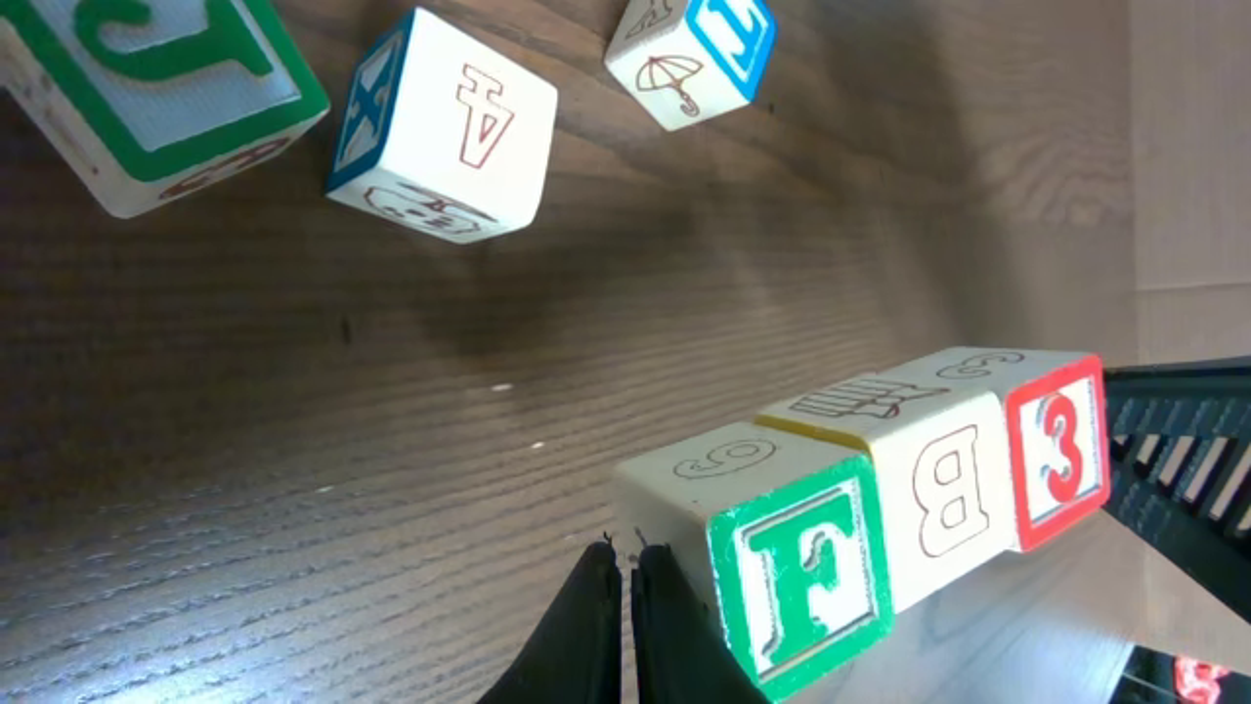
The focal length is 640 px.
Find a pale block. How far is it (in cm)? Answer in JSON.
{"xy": [692, 47], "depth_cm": 15.5}
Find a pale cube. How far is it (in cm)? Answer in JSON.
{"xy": [927, 429], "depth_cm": 9.8}
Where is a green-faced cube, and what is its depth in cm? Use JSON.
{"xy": [167, 88], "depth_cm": 8.2}
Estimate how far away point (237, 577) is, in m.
0.114
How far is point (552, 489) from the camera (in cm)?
16.1
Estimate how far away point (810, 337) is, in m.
0.243
